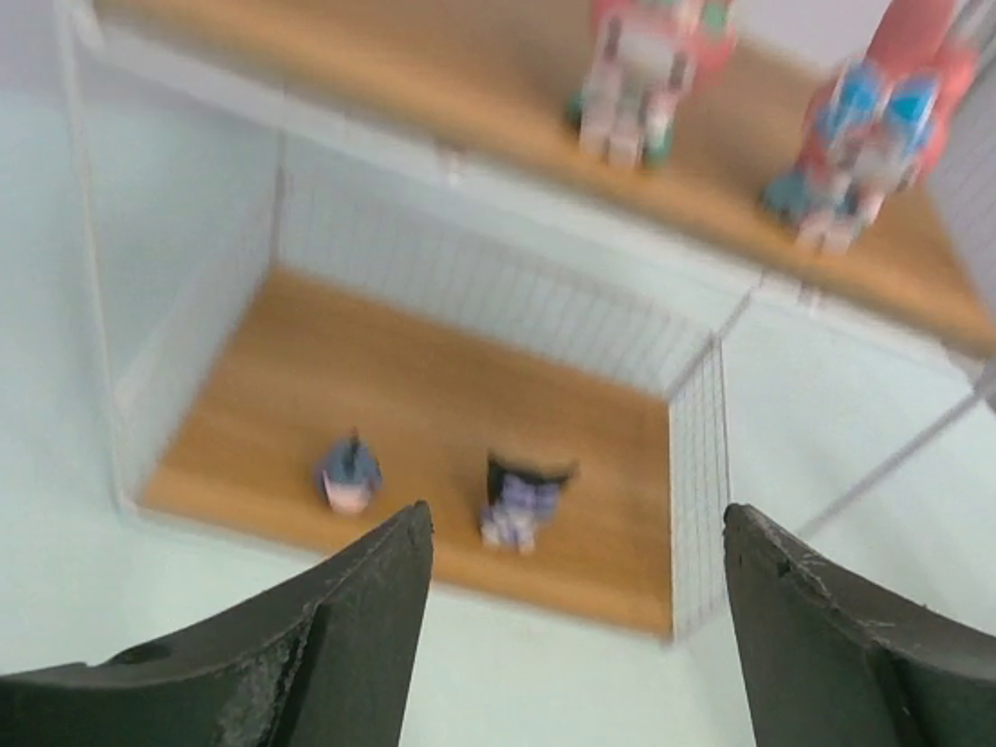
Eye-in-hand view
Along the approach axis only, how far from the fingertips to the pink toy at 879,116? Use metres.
Around 0.113 m forward.
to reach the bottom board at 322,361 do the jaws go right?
no
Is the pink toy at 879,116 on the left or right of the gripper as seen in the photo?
Looks like right.
